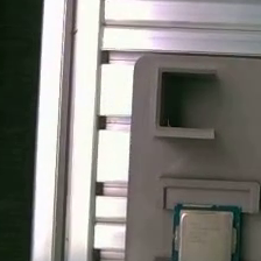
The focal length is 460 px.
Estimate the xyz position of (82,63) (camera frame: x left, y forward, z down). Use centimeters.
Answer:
(2.9, 28.7, -4.1)

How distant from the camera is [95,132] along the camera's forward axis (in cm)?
28.7

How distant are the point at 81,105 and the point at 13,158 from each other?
3.053ft

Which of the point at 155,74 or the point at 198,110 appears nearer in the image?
the point at 155,74

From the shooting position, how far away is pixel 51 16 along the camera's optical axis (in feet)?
0.95

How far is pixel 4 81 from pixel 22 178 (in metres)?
0.25

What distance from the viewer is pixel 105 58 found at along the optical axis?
11.33 inches

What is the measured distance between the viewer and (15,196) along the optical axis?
3.861ft

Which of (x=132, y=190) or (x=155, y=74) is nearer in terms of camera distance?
(x=155, y=74)

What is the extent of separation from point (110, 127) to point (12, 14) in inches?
38.58

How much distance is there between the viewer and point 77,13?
0.29 m

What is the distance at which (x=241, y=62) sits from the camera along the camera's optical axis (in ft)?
0.88

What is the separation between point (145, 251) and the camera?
0.27m

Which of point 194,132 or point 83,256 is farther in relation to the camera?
point 83,256

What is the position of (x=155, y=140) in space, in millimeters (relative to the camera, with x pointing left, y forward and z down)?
(-15, 274, 6)

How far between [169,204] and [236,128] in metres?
0.06

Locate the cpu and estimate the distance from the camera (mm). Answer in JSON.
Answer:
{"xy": [205, 236], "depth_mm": 257}

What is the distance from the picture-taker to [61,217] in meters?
0.29
